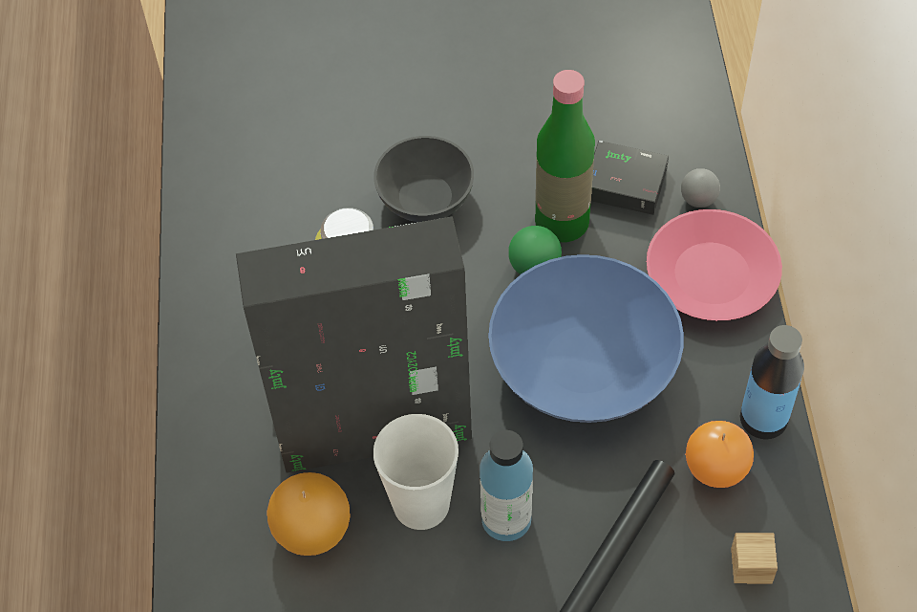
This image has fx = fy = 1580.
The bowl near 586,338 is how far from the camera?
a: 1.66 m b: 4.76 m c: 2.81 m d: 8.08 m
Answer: a: 1.66 m
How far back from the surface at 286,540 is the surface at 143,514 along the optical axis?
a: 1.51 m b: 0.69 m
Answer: b: 0.69 m
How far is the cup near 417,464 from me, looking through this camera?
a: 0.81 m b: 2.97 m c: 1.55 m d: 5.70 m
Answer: c: 1.55 m
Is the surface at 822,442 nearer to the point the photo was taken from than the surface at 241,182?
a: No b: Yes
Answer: a: No
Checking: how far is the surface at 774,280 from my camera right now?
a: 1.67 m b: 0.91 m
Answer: a: 1.67 m
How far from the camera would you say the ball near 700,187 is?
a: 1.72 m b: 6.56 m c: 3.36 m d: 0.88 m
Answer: a: 1.72 m
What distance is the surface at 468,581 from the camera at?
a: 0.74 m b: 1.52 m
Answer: b: 1.52 m
